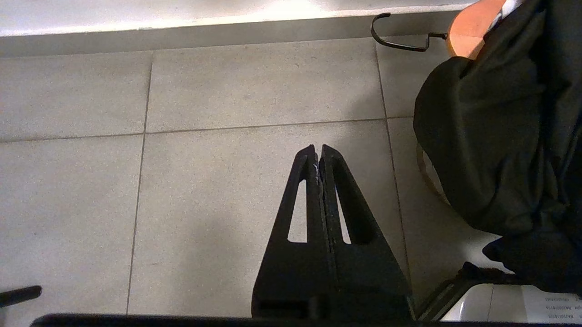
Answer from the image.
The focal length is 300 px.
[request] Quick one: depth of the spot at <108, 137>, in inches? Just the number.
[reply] 28.0
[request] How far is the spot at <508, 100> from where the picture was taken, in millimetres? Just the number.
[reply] 334
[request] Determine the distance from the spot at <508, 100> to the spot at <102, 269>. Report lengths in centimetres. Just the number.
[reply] 78.6
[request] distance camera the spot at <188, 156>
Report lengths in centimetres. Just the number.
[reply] 69.7
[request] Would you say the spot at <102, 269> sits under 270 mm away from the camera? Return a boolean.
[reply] false
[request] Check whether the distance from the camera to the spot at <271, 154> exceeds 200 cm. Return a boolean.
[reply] false
